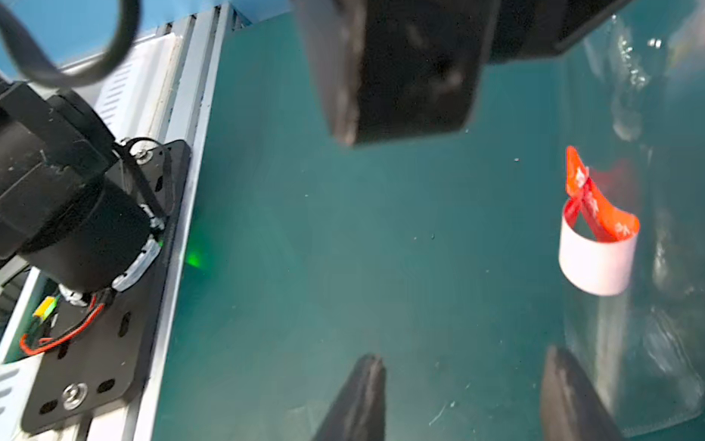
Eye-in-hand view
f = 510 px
| distance between the red-and-white paper label at (595, 239) and the surface at (389, 411) | 192 millimetres |
| measured depth of the red-and-white paper label at (595, 239) | 133 millimetres |
| the surface at (36, 412) range from camera | 380 millimetres |
| range to the surface at (166, 366) | 374 millimetres |
| the surface at (109, 178) depth value | 388 millimetres |
| the surface at (585, 355) z-depth | 218 millimetres |
| viewer distance to the surface at (389, 411) | 299 millimetres |
